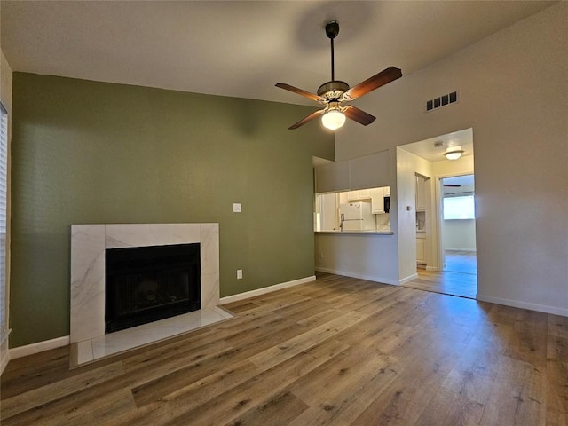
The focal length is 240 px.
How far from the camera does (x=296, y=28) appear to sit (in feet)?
8.20

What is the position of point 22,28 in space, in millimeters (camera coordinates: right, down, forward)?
(-2075, -1462, 1900)

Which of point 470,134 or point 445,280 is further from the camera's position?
point 445,280

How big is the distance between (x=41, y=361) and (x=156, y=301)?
1036 millimetres

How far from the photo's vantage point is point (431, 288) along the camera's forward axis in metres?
3.92

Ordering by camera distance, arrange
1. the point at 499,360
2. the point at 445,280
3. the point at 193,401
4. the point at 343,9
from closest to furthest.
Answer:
1. the point at 193,401
2. the point at 499,360
3. the point at 343,9
4. the point at 445,280

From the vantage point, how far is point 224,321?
2.77 m

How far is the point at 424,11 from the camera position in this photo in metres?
2.53

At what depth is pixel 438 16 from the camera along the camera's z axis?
2.63 metres

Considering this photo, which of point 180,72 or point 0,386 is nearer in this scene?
point 0,386

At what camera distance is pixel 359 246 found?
15.3 ft

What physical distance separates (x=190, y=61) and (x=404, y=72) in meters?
3.24

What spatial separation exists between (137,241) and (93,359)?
116 cm

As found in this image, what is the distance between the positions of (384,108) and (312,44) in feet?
7.03

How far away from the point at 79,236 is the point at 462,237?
11.4 metres

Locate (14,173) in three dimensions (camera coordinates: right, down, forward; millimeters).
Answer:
(-2461, -361, 2188)

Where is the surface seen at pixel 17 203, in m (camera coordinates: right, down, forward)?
(-2.44, -0.09, 2.19)

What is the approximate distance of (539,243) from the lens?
290 cm

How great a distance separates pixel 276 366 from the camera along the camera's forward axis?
190 centimetres

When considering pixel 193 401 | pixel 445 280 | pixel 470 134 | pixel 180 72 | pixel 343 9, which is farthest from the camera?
pixel 445 280

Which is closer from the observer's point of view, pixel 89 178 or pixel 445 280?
pixel 89 178

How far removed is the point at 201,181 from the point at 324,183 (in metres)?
2.90

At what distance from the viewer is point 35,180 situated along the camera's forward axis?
2.27m
